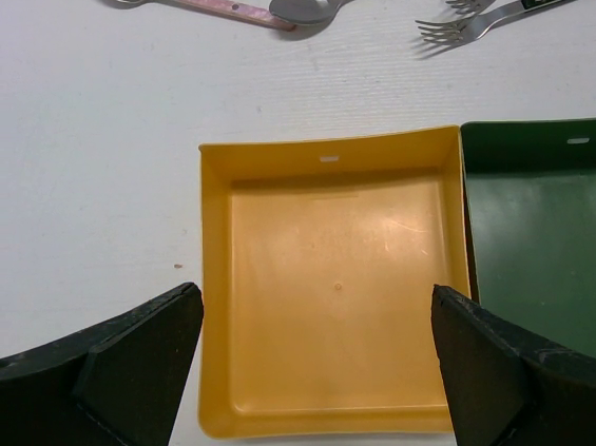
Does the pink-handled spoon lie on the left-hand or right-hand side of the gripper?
left
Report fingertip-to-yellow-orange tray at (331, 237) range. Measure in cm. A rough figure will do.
19
